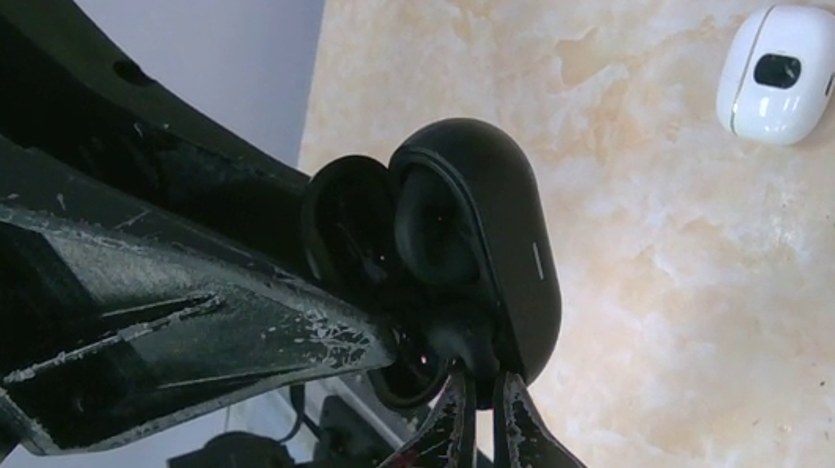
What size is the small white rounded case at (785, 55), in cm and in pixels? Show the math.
Physical span ~ 5.2 cm
Opposite edges: (756, 138), (803, 7)
Span in pixels = sqrt((803 - 756)**2 + (138 - 7)**2) = 139 px
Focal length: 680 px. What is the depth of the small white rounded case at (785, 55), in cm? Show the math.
Depth = focal length * physical span / span in pixels = 680 * 5.2 / 139 = 25.4 cm
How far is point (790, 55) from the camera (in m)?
0.259
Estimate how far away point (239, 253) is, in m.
0.133
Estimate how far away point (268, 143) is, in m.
0.669
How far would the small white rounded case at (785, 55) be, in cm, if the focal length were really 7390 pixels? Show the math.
Depth = focal length * physical span / span in pixels = 7390 * 5.2 / 139 = 276.5 cm
